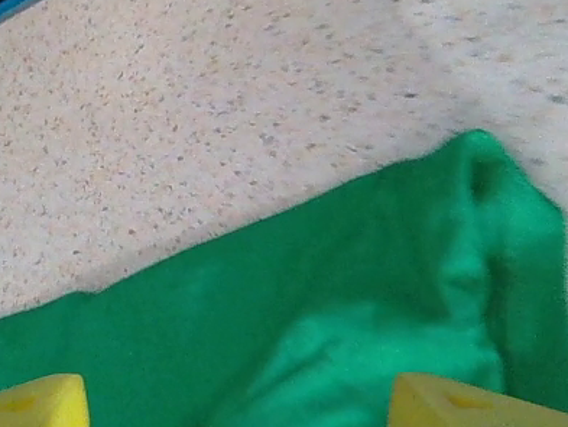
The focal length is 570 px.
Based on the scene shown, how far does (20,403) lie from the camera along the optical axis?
7.8cm

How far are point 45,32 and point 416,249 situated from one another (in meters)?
0.286

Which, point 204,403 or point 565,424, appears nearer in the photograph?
point 565,424

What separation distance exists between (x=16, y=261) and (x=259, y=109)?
176 millimetres

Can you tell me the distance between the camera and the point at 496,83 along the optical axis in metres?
0.243

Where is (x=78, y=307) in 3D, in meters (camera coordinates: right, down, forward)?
(-0.111, 0.051, 0.298)

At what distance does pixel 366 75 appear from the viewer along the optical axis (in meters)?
0.267

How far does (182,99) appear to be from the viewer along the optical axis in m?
0.305

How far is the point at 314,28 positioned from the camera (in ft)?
0.926

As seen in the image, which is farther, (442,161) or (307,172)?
(307,172)

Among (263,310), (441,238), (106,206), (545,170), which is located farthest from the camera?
(106,206)

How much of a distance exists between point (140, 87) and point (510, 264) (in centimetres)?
21.4

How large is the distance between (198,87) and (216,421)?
16.9 centimetres

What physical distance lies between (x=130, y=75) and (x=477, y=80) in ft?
0.621

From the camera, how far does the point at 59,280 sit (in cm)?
31.4

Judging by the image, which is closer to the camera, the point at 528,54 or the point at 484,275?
the point at 484,275

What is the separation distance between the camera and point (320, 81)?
0.902 ft

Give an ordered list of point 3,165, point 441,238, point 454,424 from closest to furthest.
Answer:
point 454,424
point 441,238
point 3,165

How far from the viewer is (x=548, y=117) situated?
0.233m

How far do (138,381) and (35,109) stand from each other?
0.188m

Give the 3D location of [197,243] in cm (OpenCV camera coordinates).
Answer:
(-4.4, 1.5, 28.4)

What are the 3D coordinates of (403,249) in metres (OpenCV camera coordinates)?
(0.045, 0.014, 0.222)

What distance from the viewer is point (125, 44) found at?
330 mm
